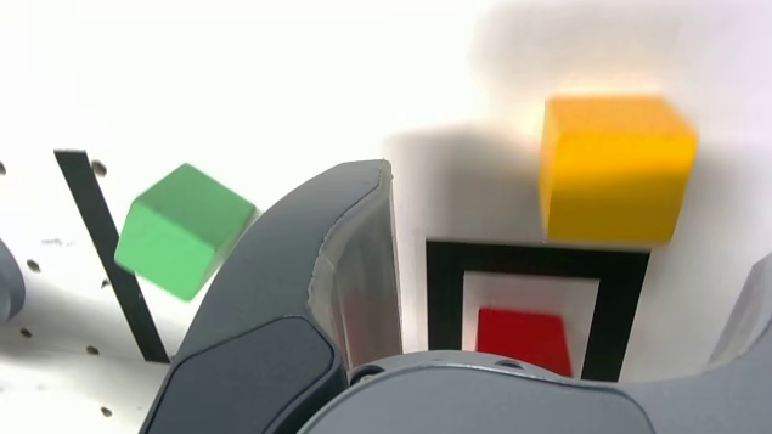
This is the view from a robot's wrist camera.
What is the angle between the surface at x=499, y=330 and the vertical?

6°

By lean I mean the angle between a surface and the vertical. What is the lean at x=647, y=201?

87°

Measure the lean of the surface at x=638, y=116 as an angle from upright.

1°

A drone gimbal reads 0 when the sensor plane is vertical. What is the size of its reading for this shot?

58°

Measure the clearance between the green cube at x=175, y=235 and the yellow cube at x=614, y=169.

13.0 cm

